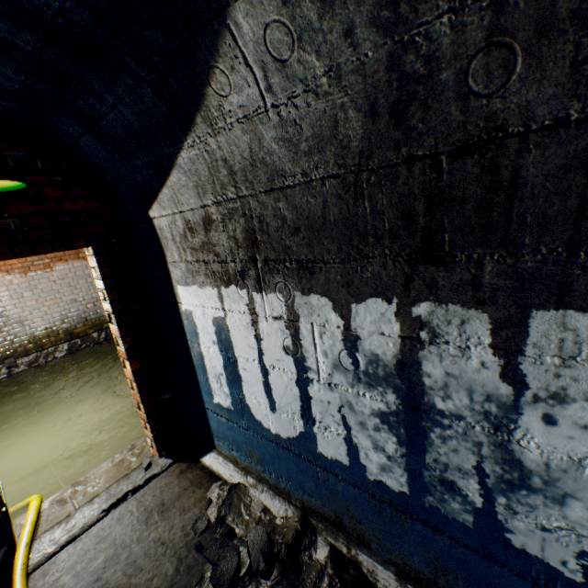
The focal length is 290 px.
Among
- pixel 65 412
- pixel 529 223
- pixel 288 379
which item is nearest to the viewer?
pixel 529 223

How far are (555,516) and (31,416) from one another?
21.3 ft

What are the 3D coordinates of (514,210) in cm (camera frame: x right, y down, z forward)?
(65, -24, 86)

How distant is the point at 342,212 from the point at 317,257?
24 centimetres

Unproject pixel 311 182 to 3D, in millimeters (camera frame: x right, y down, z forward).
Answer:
(76, -475, 1250)

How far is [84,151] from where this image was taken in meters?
2.10

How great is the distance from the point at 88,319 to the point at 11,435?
104 inches

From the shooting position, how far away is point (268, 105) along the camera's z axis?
118 cm

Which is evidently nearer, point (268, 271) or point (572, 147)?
point (572, 147)

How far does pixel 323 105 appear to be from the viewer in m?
1.06

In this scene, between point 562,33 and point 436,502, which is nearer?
point 562,33

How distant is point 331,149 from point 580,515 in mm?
1551

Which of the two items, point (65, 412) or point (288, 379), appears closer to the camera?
point (288, 379)

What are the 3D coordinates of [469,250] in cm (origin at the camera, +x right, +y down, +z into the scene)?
(58, -14, 97)

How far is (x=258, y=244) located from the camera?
159 centimetres

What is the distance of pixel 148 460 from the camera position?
283 cm

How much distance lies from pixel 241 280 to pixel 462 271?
1180 mm

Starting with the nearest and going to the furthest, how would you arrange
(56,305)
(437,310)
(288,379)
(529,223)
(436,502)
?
(529,223) → (437,310) → (436,502) → (288,379) → (56,305)

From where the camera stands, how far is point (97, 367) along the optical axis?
19.7 feet

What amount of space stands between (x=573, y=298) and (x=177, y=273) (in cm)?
219

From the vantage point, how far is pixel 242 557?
192 cm

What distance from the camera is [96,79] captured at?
56.8 inches

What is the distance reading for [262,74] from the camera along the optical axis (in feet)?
3.65
